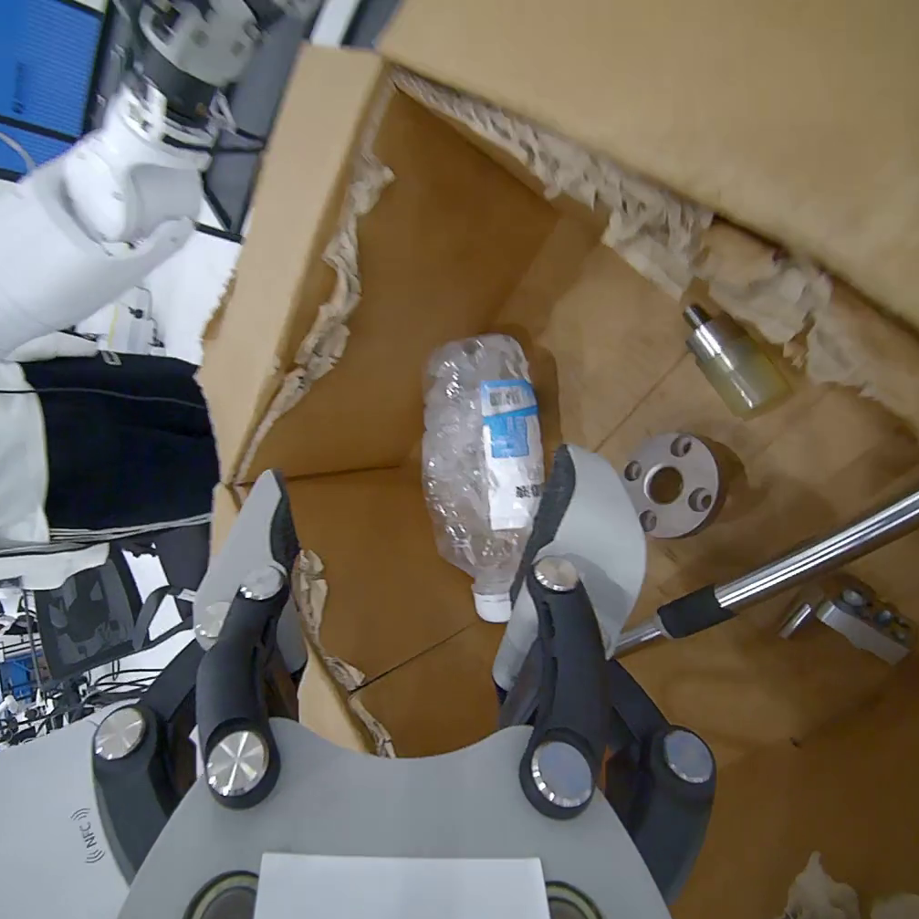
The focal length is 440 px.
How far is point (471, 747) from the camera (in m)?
0.06
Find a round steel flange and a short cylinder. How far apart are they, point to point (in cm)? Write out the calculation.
Round steel flange: pixel (673, 483), depth ~ 21.0 cm
Short cylinder: pixel (736, 361), depth ~ 19.9 cm
Difference across the image ~ 6.3 cm
Depth difference = 21.0 - 19.9 = 1.1 cm
Total distance = sqrt(difference across the image**2 + depth difference**2) = sqrt(6.3**2 + 1.1**2) = 6.4 cm
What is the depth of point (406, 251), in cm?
21.7
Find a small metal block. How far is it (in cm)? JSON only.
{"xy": [853, 622], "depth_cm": 16.9}
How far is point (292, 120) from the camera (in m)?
0.21
